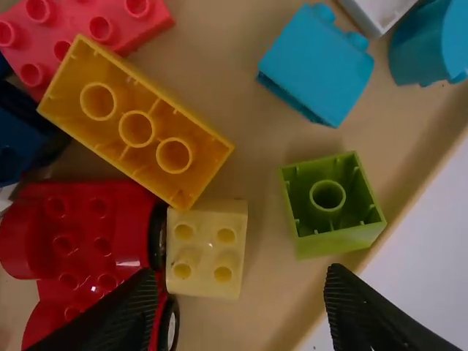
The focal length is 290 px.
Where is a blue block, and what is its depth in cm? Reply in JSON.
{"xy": [318, 66], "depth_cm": 9.3}
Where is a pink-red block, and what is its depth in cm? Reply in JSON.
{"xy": [88, 30], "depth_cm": 10.3}
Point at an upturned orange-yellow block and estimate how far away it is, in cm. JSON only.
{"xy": [140, 121], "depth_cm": 10.5}
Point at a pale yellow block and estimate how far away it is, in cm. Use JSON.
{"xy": [206, 252], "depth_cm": 11.7}
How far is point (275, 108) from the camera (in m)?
0.123
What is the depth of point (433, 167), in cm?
12.2
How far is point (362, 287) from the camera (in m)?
0.074
